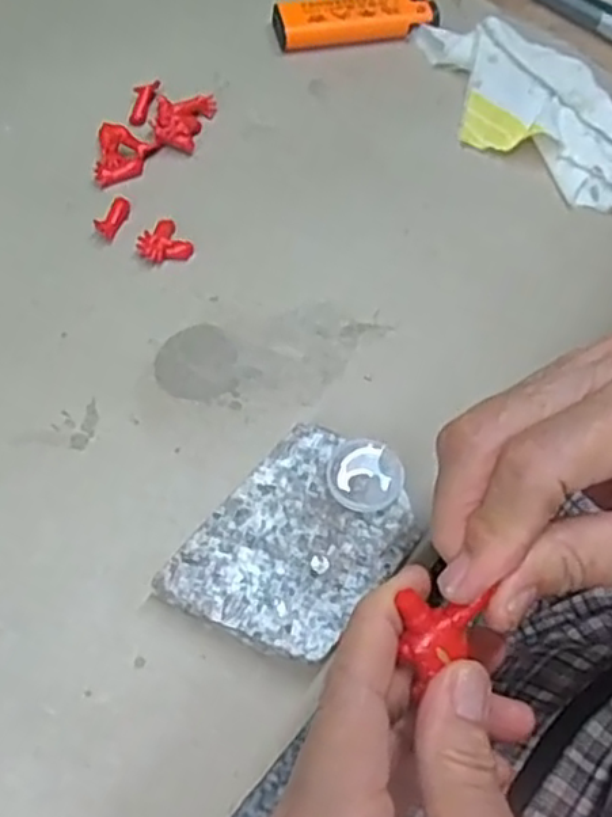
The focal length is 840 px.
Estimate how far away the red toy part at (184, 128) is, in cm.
38.1
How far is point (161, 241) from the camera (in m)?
0.35
